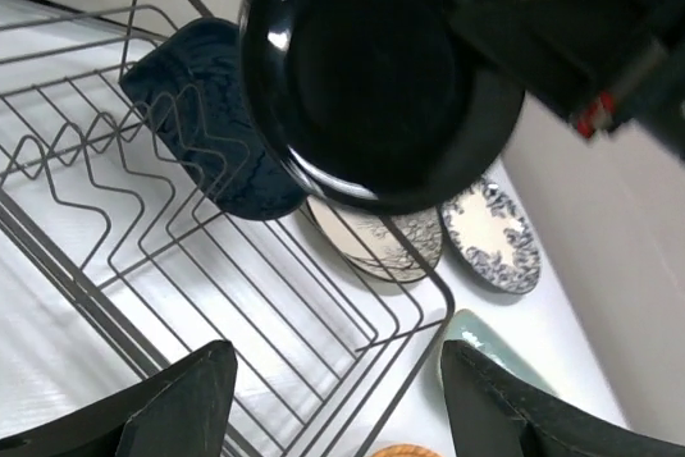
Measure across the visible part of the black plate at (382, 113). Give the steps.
Physical span ≈ 13.7 cm
Opposite edges: (245, 97), (521, 97)
Span in pixels = 521 − 245 = 276 px
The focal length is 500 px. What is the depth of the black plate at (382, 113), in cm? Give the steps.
Distance from the camera = focal length × physical span ÷ span in pixels = 500 × 13.7 ÷ 276 = 24.8 cm
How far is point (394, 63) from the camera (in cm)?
24.8
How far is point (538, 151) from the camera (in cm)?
91.7
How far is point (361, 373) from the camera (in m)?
0.51
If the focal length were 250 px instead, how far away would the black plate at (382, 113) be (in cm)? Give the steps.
Distance from the camera = focal length × physical span ÷ span in pixels = 250 × 13.7 ÷ 276 = 12.4 cm
